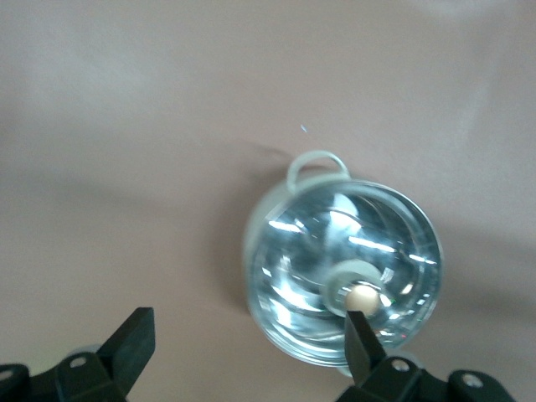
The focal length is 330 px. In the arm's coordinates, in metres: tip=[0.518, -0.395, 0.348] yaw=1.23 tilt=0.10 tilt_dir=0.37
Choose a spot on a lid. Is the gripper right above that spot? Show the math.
Lid: at (318, 252)
Going straight down, the gripper lands at: (249, 208)
Gap right in the image: about 0.103 m
Gap up in the image: about -0.067 m
Image right, in the arm's axes = (cos(yaw), sin(yaw)) = (cos(1.23), sin(1.23)) = (0.334, 0.942)
Image up, in the arm's axes = (-sin(yaw), cos(yaw)) = (-0.942, 0.334)
Move = gap right * image right + gap up * image up = 0.103 * (0.334, 0.942) + (-0.067) * (-0.942, 0.334) = (0.098, 0.075) m
Goal = tip + move = (0.518, -0.395) + (0.098, 0.075) = (0.616, -0.320) m
Length of the move = sqrt(0.098^2 + 0.075^2) = 0.123 m
Lined up (within 0.02 m)? 0.123 >= 0.02, so no
